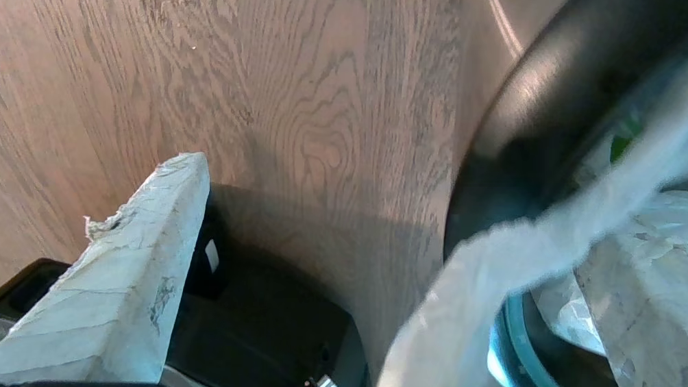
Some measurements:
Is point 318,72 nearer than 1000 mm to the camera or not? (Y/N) Y
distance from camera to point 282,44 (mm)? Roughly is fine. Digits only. 460
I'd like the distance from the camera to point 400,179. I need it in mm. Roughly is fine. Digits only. 521
